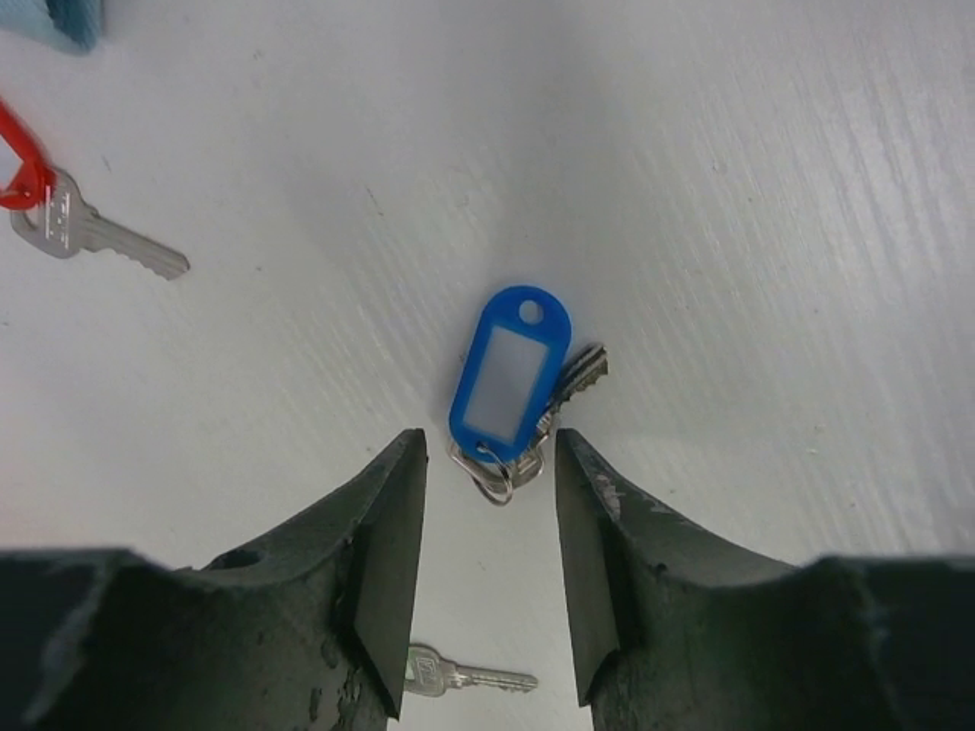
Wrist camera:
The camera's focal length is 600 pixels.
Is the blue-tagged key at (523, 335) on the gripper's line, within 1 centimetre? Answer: No
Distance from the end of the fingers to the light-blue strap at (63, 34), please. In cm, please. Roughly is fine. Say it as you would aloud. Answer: Thirteen centimetres
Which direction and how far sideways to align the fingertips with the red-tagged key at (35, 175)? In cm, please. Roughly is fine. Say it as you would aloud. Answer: Twelve centimetres to the left
